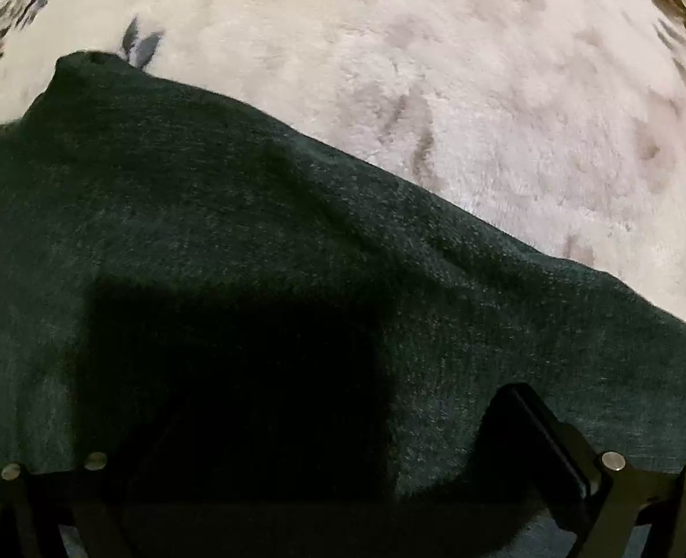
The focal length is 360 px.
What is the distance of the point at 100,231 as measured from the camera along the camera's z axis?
0.338 ft

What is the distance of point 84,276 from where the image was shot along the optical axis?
0.330 ft

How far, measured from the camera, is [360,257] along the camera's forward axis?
0.11 meters

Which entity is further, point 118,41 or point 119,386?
point 118,41

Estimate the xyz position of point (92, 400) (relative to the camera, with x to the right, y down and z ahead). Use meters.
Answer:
(-0.086, 0.041, 0.094)

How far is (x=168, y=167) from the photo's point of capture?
0.11 meters

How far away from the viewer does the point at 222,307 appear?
10.4 centimetres

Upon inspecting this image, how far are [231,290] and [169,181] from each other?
1.76 inches

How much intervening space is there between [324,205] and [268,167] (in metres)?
0.02

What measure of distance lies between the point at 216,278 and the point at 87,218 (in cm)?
5.8

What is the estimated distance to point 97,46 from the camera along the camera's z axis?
0.396ft

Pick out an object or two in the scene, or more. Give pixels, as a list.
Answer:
- floral bedspread (467, 79)

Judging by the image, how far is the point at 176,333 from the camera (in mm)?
101

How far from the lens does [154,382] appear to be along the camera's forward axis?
0.321 ft

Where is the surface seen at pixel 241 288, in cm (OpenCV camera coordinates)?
(-3.1, 0.3, 10.5)

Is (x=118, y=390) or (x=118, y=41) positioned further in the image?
(x=118, y=41)

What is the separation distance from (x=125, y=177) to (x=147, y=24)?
0.295 feet

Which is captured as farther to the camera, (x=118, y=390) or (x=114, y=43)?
(x=114, y=43)
